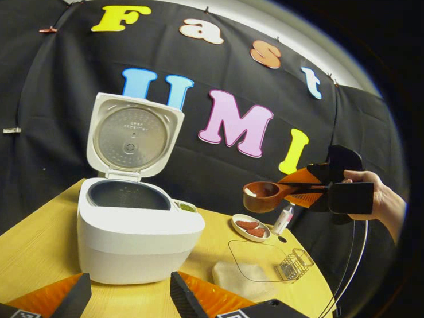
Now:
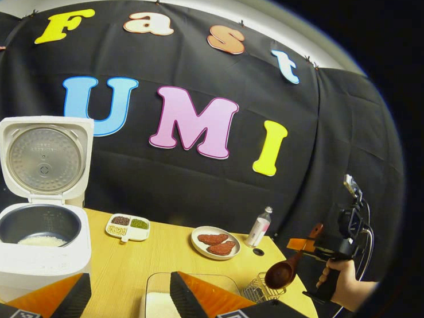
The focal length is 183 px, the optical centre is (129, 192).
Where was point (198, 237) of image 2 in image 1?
[236, 222]
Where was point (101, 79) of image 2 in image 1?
[160, 74]
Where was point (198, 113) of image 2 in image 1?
[241, 116]
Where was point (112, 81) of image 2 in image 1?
[170, 78]
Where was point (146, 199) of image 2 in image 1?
[190, 187]
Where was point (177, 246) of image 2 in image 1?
[221, 228]
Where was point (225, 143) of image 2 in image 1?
[260, 144]
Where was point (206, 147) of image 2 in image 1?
[244, 146]
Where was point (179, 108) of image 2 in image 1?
[226, 110]
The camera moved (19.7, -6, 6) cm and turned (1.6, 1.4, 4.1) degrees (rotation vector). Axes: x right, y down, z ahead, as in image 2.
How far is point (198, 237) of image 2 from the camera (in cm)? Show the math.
Same point in image 1: (236, 222)
Lens distortion: too large to triangulate
Depth by eye ≈ 63.9 cm
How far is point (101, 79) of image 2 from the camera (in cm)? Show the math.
Same point in image 1: (160, 74)
Lens distortion: too large to triangulate
Depth by eye ≈ 62.4 cm
